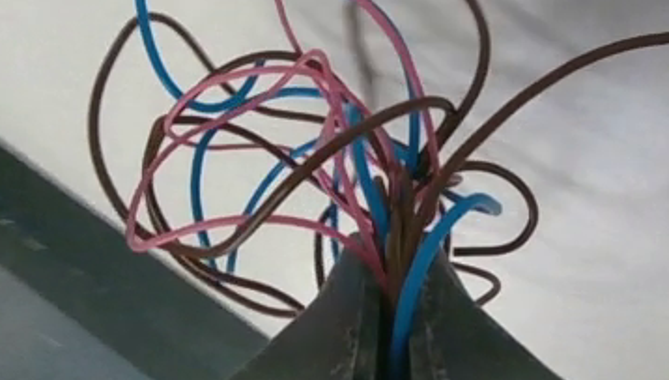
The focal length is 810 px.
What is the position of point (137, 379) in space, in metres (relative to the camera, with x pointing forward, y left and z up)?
(0.451, 0.105, -0.101)

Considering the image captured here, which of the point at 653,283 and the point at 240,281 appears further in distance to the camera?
the point at 240,281

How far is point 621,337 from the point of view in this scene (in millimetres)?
206

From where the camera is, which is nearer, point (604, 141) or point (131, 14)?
point (604, 141)

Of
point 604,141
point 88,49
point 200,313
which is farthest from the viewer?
point 200,313

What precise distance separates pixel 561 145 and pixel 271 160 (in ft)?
0.29

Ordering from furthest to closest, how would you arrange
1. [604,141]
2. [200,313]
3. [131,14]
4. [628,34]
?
[200,313], [131,14], [604,141], [628,34]

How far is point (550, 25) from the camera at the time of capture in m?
0.15

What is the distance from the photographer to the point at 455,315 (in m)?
0.10

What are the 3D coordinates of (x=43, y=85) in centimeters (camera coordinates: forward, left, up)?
(28.3, 9.9, 3.6)

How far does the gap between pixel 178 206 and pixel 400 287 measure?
0.18 m

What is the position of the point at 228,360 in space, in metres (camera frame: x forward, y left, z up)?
(0.365, 0.045, -0.075)

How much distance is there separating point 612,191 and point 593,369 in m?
0.07

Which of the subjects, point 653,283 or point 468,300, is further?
point 653,283

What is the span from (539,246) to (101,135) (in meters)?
0.16

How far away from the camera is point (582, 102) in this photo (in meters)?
0.16

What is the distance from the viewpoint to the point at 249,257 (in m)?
0.29

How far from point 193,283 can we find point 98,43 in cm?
11.5

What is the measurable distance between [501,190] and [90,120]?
0.15 metres

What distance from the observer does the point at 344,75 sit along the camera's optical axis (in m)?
0.20

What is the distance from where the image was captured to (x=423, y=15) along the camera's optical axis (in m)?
0.17

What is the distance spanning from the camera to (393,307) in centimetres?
10.6

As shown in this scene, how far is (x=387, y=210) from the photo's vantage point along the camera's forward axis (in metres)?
0.13
